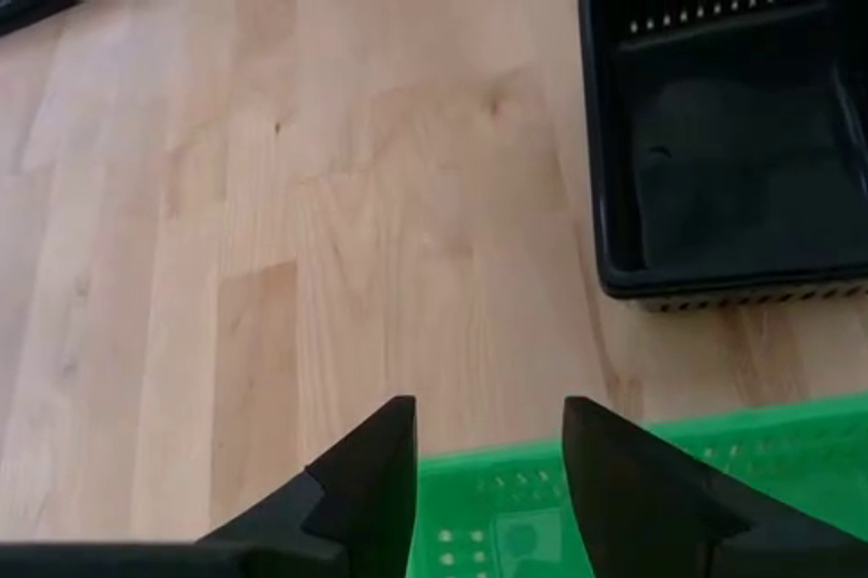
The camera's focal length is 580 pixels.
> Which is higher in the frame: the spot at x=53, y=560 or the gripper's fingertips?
the gripper's fingertips
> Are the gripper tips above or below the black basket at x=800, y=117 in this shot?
below
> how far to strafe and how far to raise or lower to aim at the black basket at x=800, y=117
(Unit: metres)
0.139 m right, 0.056 m up
